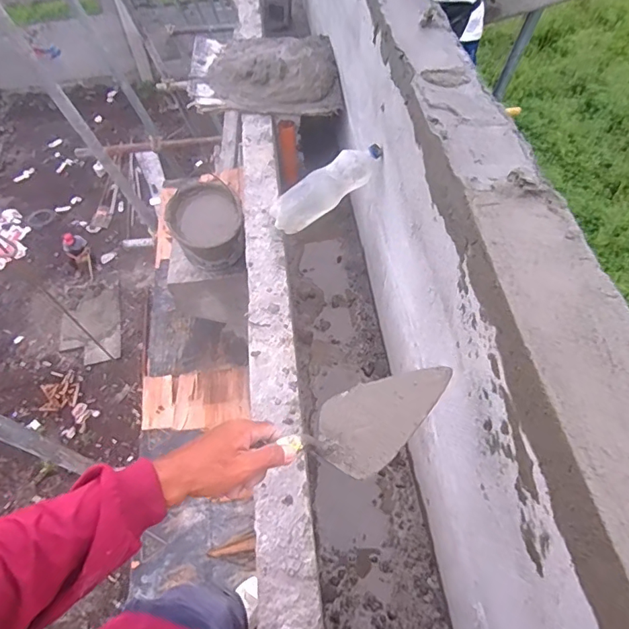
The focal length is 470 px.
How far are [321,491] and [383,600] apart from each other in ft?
0.797

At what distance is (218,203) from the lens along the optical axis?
1430mm

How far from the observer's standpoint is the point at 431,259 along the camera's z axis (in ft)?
2.485

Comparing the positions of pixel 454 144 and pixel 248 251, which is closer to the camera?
pixel 454 144

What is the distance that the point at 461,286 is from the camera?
0.631m

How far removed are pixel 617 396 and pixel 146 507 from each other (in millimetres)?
433

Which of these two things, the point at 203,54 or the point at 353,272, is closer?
the point at 353,272

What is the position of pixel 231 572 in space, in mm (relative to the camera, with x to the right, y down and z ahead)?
(-234, 726, 1327)

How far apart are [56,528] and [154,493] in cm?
8.0

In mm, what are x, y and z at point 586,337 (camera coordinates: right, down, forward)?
(264, 23, 457)

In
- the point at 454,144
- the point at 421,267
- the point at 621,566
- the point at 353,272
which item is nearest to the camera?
the point at 621,566

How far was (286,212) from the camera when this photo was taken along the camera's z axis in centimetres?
111.9

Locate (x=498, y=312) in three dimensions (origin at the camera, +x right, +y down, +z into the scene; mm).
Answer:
(201, -3, 513)

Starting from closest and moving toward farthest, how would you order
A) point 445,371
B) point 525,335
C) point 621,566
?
point 621,566, point 525,335, point 445,371

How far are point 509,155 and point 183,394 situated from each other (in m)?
1.302

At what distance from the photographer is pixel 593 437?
402mm

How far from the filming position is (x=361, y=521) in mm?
1018

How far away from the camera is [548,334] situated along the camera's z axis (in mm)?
460

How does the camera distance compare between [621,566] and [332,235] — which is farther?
[332,235]

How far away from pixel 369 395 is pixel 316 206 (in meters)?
0.629

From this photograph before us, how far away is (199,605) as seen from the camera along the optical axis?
67.7 cm

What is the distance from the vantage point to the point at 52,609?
386 millimetres

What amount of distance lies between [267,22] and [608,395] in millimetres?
2533
